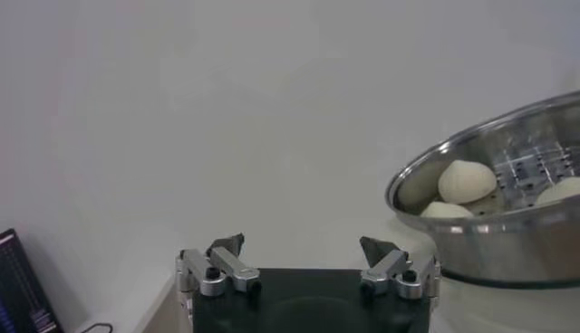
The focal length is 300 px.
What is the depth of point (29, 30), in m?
0.591
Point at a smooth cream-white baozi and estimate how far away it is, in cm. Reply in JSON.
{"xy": [468, 182], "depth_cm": 42.3}
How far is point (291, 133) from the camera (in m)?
0.646
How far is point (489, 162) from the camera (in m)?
0.450
